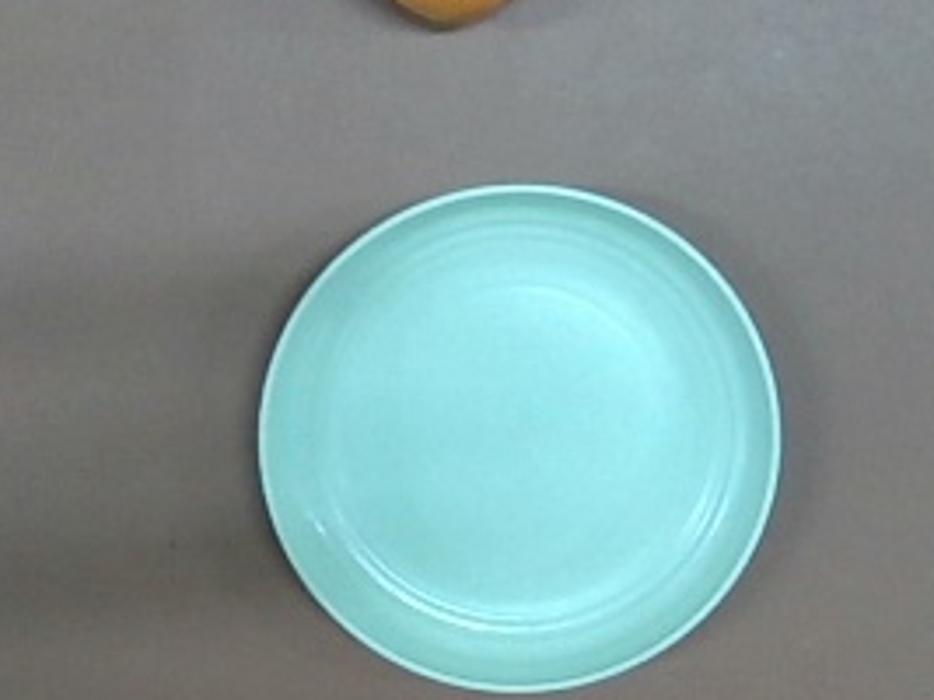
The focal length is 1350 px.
I'd like to know the width of the plate at pixel (x=519, y=418).
around 19.9 centimeters
Give me the range from the camera to the plate at pixel (x=519, y=418).
around 52.3 centimeters
